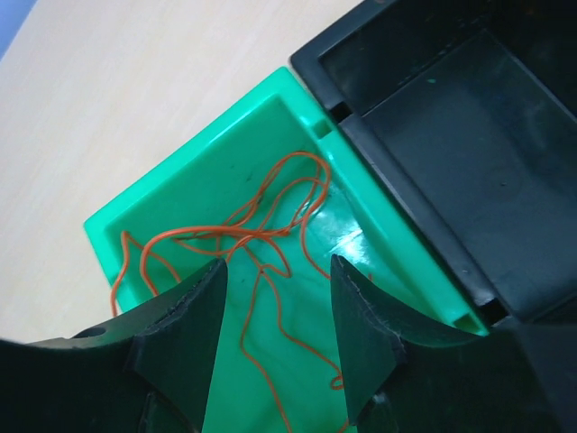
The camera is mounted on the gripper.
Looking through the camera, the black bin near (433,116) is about 7.9 in away.
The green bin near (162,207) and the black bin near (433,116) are 6.1 in apart.
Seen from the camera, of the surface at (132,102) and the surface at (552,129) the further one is the surface at (132,102).
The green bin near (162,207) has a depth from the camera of 6.6 in.
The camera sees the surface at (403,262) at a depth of 5.0 in.
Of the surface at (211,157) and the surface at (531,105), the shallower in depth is the surface at (211,157).
